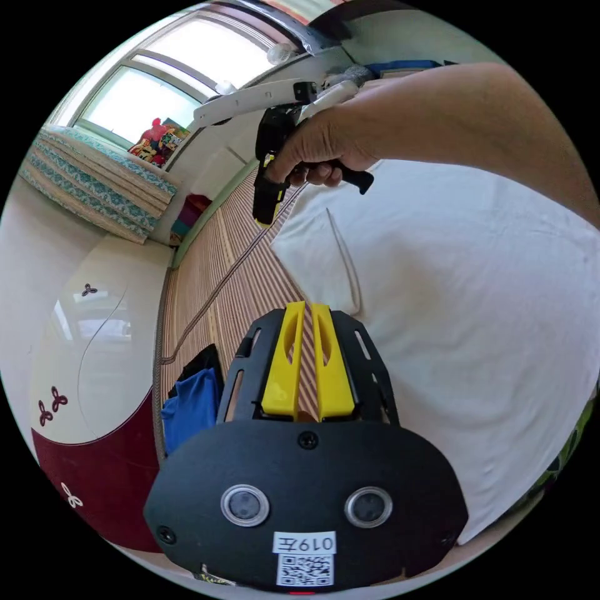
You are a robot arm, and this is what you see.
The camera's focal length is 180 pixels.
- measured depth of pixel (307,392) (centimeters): 32
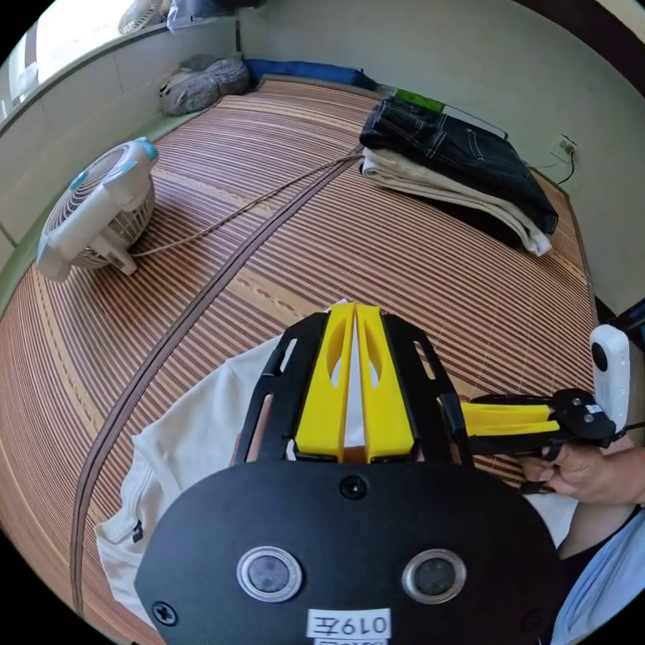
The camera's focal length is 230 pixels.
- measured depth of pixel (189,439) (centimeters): 33
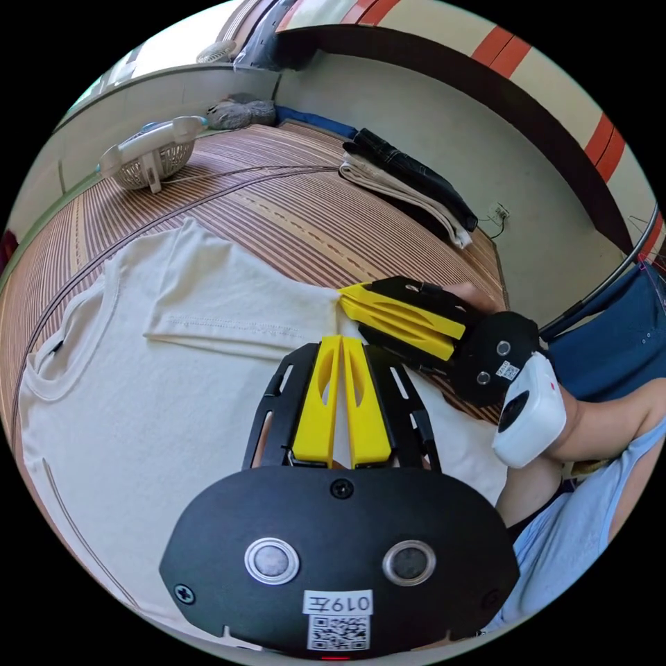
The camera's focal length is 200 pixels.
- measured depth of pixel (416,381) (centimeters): 33
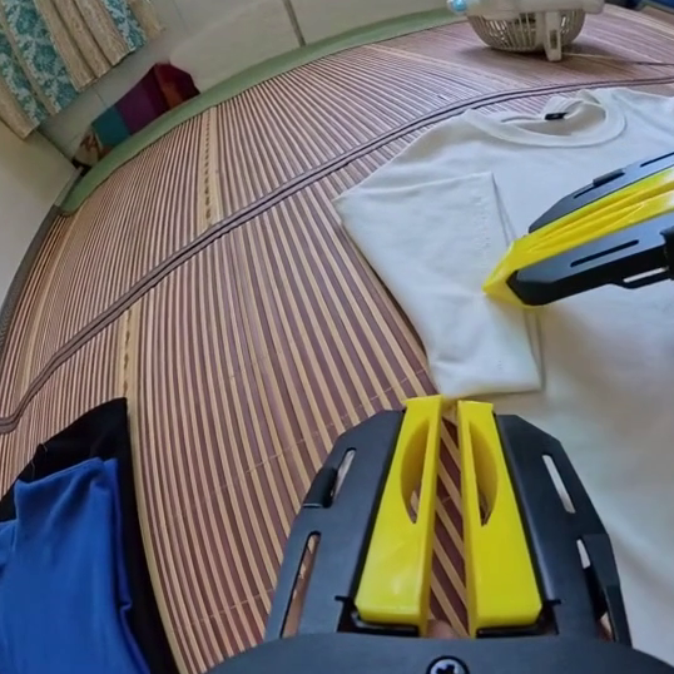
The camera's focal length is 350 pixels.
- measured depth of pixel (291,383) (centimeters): 37
